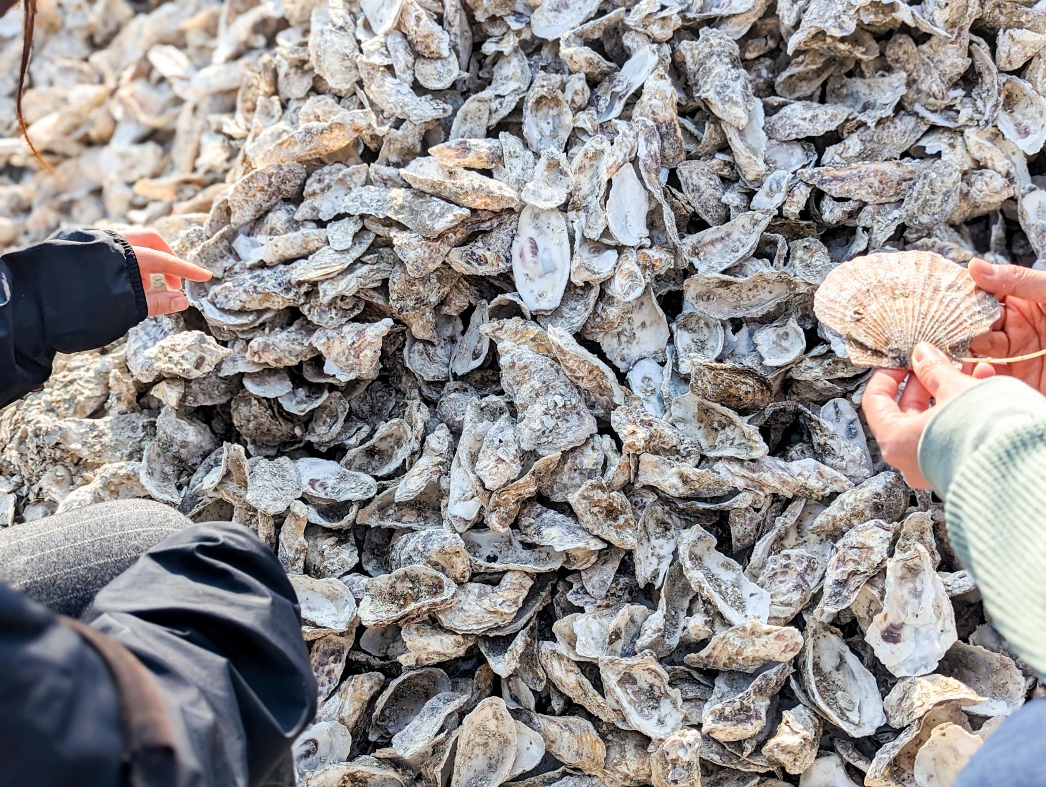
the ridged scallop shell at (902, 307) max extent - 4.4 inches
